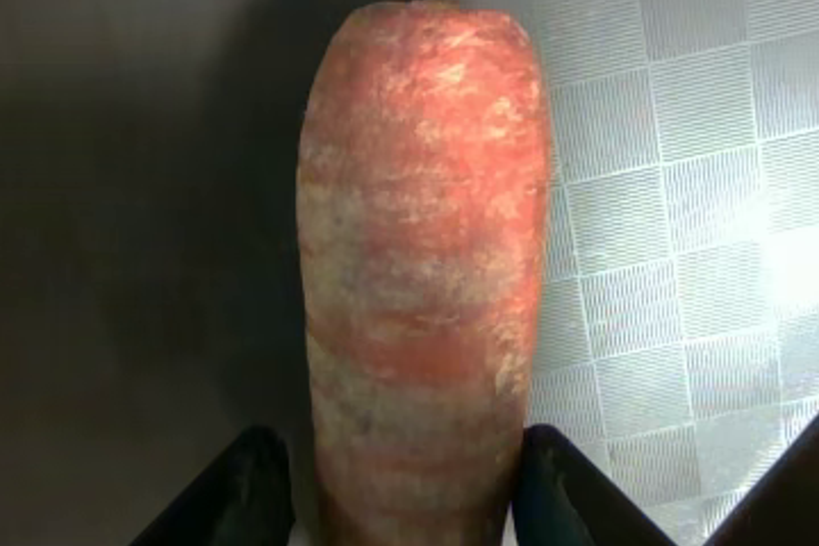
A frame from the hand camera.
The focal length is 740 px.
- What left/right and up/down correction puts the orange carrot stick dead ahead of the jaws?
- In its own frame, the gripper should go toward the orange carrot stick by 0.4 cm right and 3.9 cm up.
